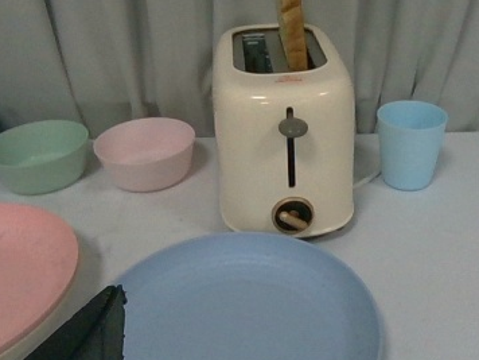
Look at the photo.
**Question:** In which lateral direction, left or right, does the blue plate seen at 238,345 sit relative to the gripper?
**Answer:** Left

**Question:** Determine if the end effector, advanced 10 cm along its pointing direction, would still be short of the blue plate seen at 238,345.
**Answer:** Yes

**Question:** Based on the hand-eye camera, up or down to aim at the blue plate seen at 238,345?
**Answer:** Down

